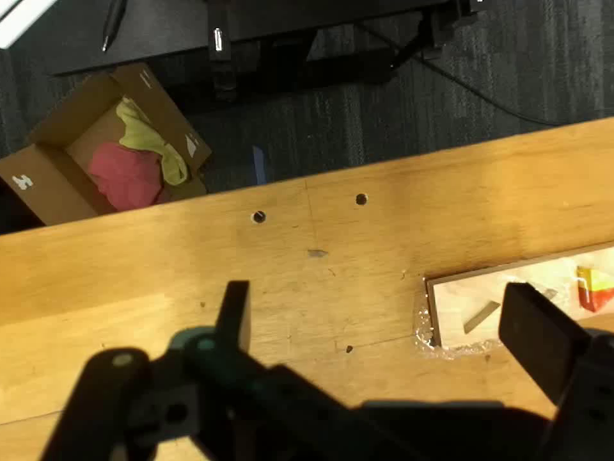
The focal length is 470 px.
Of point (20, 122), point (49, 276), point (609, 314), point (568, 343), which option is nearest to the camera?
point (568, 343)

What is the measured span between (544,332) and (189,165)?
953 mm

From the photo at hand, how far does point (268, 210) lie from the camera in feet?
1.180

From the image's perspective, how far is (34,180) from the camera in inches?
37.74

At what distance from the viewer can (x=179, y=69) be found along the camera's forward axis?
3.889ft

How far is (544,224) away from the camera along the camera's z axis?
15.24 inches

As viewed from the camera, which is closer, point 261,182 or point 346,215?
point 346,215

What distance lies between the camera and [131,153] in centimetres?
115.5

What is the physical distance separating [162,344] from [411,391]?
0.205 meters

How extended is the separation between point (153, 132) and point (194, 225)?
0.881 meters

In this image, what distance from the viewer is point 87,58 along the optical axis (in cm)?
45.2

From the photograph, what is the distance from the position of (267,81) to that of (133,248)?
949 mm

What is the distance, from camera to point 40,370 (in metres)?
0.352

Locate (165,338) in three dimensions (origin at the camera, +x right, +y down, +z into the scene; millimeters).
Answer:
(-110, 84, 361)

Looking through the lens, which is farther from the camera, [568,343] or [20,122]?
[20,122]

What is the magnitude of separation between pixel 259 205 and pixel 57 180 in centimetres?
80.9

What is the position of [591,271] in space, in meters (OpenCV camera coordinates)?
(0.218, 0.032, 0.370)

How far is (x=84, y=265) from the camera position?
348 millimetres

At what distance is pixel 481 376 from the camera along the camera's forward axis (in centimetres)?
39.6

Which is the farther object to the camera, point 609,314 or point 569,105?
point 569,105

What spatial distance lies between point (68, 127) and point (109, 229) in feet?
2.761

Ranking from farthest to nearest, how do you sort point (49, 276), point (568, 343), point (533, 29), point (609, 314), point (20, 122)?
point (533, 29) > point (20, 122) > point (609, 314) > point (49, 276) > point (568, 343)

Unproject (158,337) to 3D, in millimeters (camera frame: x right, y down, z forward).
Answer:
(-116, 83, 360)
